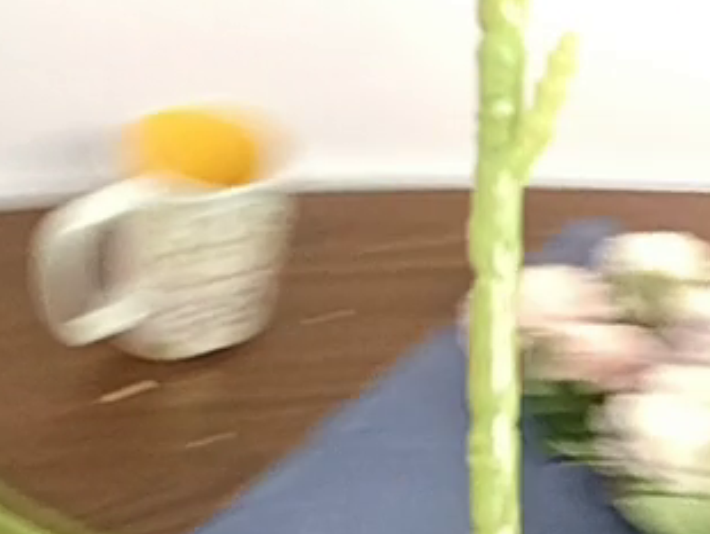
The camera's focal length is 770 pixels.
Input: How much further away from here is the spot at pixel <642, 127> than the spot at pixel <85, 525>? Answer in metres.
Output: 0.349
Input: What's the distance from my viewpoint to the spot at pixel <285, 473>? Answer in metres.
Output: 0.393
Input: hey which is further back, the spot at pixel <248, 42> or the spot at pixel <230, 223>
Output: spot at pixel <248, 42>
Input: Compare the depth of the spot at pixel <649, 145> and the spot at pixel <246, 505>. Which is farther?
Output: spot at pixel <649, 145>
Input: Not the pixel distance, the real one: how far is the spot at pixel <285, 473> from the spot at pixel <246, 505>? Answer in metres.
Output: 0.029
